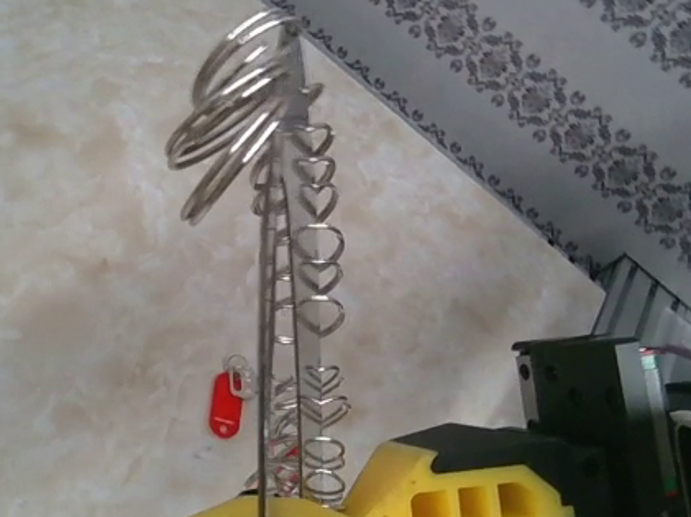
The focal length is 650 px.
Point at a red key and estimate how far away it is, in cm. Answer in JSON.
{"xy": [227, 407], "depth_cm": 45.0}
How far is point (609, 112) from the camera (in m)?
0.652
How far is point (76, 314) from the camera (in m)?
0.447
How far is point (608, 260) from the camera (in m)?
0.740
